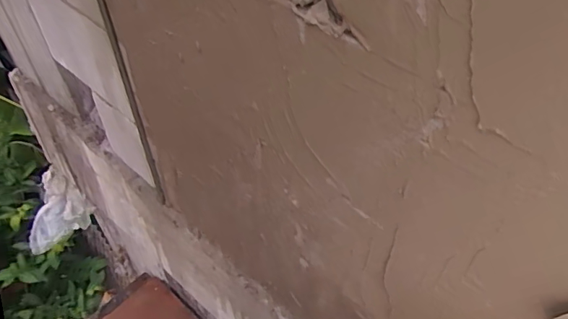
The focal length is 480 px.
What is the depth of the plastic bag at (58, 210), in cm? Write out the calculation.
Edges: (53, 165), (34, 255)
Real span ≈ 29.8 cm
Span in pixels = √((53 - 34)² + (255 - 165)²) = 92 px
Depth = focal length × real span / span in pixels = 480 × 29.8 / 92 = 155.5 cm
